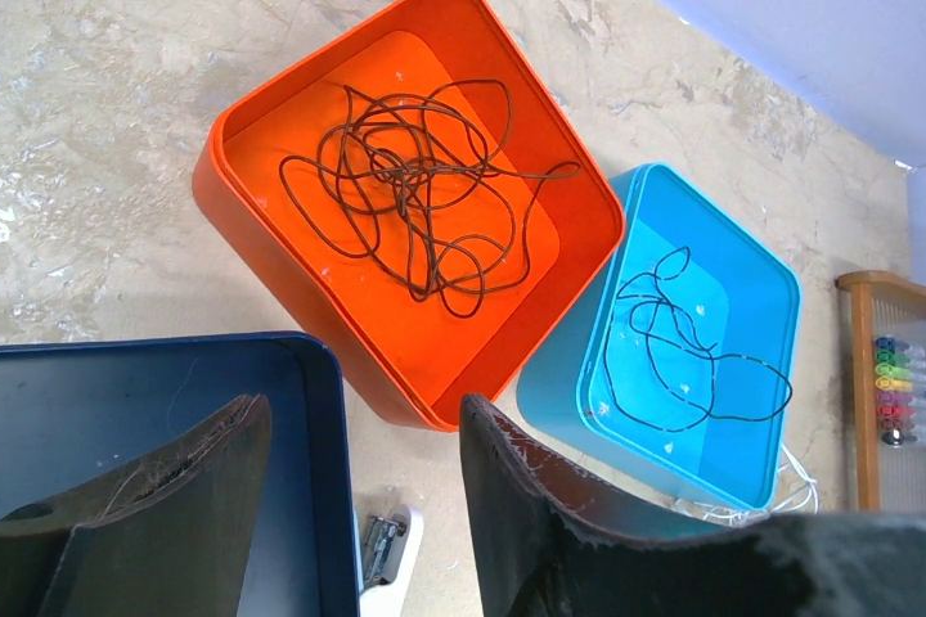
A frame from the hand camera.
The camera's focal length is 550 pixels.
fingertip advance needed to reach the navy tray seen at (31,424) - 0.041 m
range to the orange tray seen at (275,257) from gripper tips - 0.125 m
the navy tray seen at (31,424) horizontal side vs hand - left
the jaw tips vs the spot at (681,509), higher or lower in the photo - higher
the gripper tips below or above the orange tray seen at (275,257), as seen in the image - below
